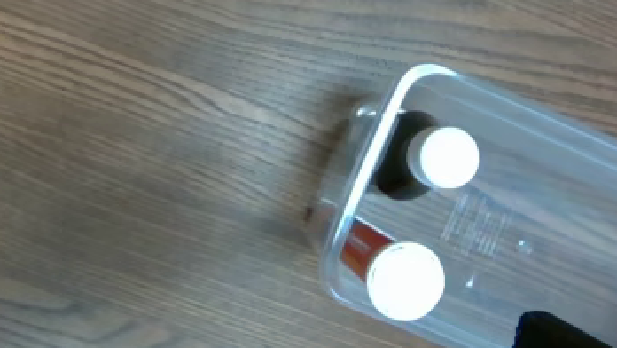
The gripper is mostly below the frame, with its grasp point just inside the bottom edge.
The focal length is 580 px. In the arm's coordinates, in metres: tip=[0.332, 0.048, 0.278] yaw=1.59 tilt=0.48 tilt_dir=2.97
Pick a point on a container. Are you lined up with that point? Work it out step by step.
Container: at (587, 249)
Spot straight below the gripper: (190, 186)
Gap right in the picture: about 0.279 m
Gap up in the picture: about -0.044 m
Picture right, in the arm's axes = (cos(yaw), sin(yaw)) = (cos(1.59), sin(1.59)) = (-0.019, 1.000)
Picture up, in the arm's axes = (-sin(yaw), cos(yaw)) = (-1.000, -0.019)
Move = gap right * picture right + gap up * picture up = 0.279 * (-0.019, 1.000) + (-0.044) * (-1.000, -0.019) = (0.039, 0.280) m
New position = tip + move = (0.332, 0.048) + (0.039, 0.280) = (0.371, 0.328) m
Distance to move = sqrt(0.039^2 + 0.280^2) = 0.283 m
Lined up (within 0.02 m)? 0.283 >= 0.02, so no
